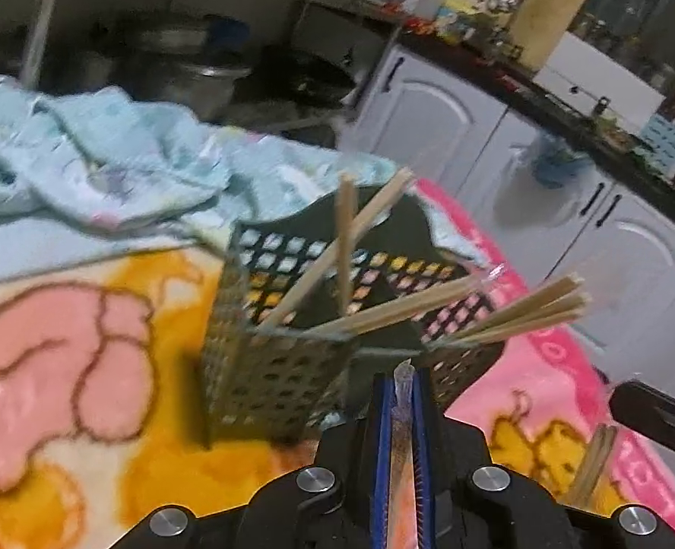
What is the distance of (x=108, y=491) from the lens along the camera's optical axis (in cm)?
22.0

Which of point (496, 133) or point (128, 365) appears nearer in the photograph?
point (128, 365)

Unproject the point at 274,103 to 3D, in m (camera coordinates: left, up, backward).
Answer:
(0.181, 0.464, -1.220)

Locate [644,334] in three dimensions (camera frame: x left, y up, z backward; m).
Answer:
(-1.032, -0.203, -1.332)

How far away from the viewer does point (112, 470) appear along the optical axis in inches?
9.08

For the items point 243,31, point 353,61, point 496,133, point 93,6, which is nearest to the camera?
point 93,6

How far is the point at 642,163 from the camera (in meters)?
1.46

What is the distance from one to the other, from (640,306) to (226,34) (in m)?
1.47

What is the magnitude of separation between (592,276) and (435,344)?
4.377 ft

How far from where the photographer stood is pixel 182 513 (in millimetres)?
70

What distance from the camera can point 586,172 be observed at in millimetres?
1251

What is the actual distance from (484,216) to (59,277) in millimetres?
1354

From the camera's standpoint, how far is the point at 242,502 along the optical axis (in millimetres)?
251

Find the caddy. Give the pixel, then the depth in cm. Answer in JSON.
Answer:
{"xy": [281, 373], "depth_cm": 24.6}

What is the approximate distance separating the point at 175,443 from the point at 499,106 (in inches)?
53.09

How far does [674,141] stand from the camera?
1475 millimetres

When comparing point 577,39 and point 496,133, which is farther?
point 577,39

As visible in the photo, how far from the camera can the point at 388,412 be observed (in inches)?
4.00
